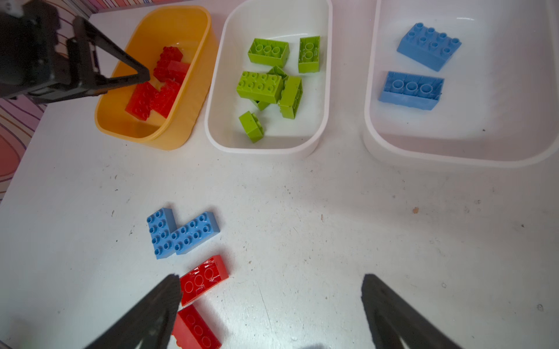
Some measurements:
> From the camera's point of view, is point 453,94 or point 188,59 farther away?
Point 188,59
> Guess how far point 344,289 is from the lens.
~0.233 m
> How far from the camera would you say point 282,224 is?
~0.271 m
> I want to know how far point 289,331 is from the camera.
~0.235 m
